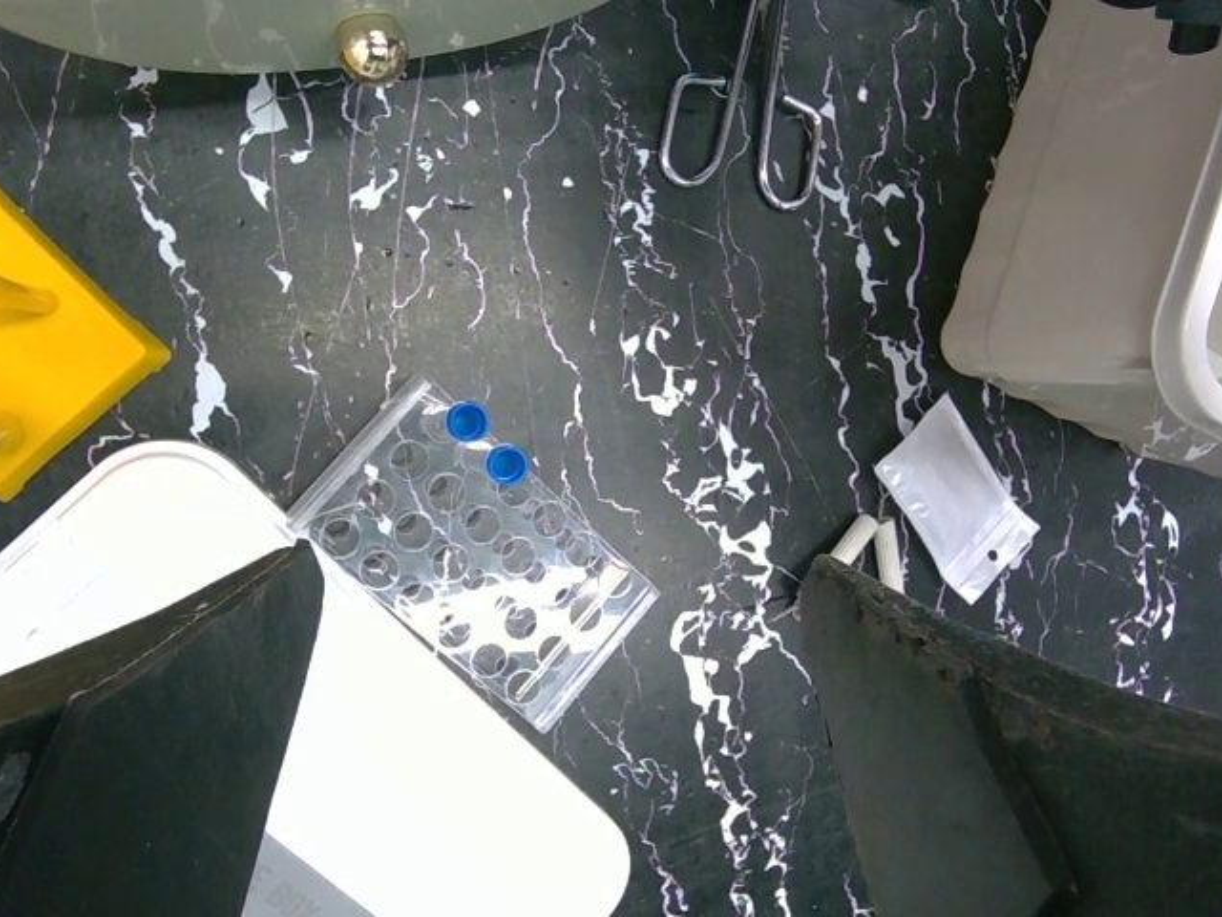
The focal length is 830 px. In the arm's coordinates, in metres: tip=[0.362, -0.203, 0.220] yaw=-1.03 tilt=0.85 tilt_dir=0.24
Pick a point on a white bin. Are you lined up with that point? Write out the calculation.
White bin: at (1175, 300)
Spot straight below the gripper: (405, 473)
Offset right in the image ~ 0.233 m
Offset up in the image ~ 0.064 m
Image right, in the arm's axes = (cos(yaw), sin(yaw)) = (cos(-1.03), sin(-1.03)) = (0.515, -0.857)
Image up, in the arm's axes = (-sin(yaw), cos(yaw)) = (0.857, 0.515)
Move = offset right * image right + offset up * image up = 0.233 * (0.515, -0.857) + 0.064 * (0.857, 0.515) = (0.175, -0.167) m
Target = tip + move = (0.362, -0.203) + (0.175, -0.167) = (0.537, -0.370) m
Distance to move = sqrt(0.175**2 + (-0.167)**2) = 0.242 m
Lined up (within 0.02 m)? 0.242 >= 0.02, so no
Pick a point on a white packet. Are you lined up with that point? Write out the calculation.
White packet: at (944, 486)
Spot straight below the gripper: (405, 473)
Offset right in the image ~ 0.270 m
Offset up in the image ~ -0.013 m
Image right, in the arm's axes = (cos(yaw), sin(yaw)) = (cos(-1.03), sin(-1.03)) = (0.515, -0.857)
Image up, in the arm's axes = (-sin(yaw), cos(yaw)) = (0.857, 0.515)
Move = offset right * image right + offset up * image up = 0.270 * (0.515, -0.857) + (-0.013) * (0.857, 0.515) = (0.128, -0.238) m
Target = tip + move = (0.362, -0.203) + (0.128, -0.238) = (0.490, -0.441) m
Distance to move = sqrt(0.128**2 + (-0.238)**2) = 0.270 m
Lined up (within 0.02 m)? 0.270 >= 0.02, so no
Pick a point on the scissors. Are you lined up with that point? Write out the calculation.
Scissors: at (726, 85)
Spot straight below the gripper: (405, 473)
Offset right in the image ~ 0.143 m
Offset up in the image ~ 0.171 m
Image right, in the arm's axes = (cos(yaw), sin(yaw)) = (cos(-1.03), sin(-1.03)) = (0.515, -0.857)
Image up, in the arm's axes = (-sin(yaw), cos(yaw)) = (0.857, 0.515)
Move = offset right * image right + offset up * image up = 0.143 * (0.515, -0.857) + 0.171 * (0.857, 0.515) = (0.220, -0.034) m
Target = tip + move = (0.362, -0.203) + (0.220, -0.034) = (0.582, -0.237) m
Distance to move = sqrt(0.220**2 + (-0.034)**2) = 0.223 m
Lined up (within 0.02 m)? 0.223 >= 0.02, so no
